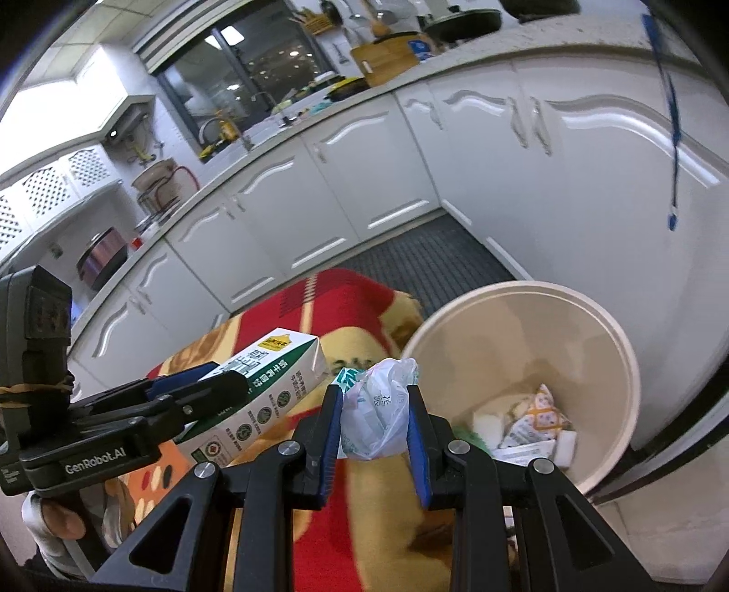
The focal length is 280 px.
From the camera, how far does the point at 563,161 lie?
31.6 centimetres

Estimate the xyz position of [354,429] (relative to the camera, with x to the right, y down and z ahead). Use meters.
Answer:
(-0.005, 0.045, 0.114)

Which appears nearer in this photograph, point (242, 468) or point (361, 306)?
point (242, 468)

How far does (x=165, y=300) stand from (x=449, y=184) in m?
1.392

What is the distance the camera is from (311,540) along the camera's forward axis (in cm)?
15.3

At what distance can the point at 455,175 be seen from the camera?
2.916ft

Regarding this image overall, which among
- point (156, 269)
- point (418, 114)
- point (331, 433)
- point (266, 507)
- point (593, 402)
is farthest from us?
point (156, 269)

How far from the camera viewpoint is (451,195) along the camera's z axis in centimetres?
108.9

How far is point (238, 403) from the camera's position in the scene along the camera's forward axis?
13.7 cm

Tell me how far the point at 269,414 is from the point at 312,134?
1258 mm

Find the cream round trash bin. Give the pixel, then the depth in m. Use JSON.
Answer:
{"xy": [606, 328], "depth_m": 0.221}

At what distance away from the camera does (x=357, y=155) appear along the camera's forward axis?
1123 mm

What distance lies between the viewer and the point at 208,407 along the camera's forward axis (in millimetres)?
119

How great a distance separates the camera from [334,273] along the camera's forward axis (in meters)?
0.387

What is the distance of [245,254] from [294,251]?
0.268m

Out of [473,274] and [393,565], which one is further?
[473,274]

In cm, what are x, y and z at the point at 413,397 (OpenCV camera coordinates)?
(1.8, 2.9, 10.7)

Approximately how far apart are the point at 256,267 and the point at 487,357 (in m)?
1.351

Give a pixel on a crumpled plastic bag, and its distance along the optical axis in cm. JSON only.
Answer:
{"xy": [375, 417], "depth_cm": 11.3}
